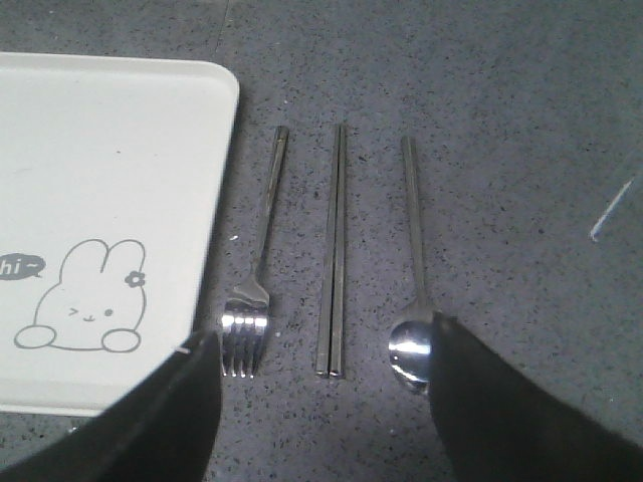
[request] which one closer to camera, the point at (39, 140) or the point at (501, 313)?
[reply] The point at (501, 313)
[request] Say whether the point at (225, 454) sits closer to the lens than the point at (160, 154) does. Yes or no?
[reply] Yes
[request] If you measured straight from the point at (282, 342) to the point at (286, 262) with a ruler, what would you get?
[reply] 0.051 meters
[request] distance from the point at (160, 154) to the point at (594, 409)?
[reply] 0.305 meters
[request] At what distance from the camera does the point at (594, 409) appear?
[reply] 0.254 meters
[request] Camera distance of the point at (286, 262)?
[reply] 0.301 meters
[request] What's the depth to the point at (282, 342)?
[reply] 0.273 meters
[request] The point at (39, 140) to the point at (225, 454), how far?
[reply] 0.257 meters
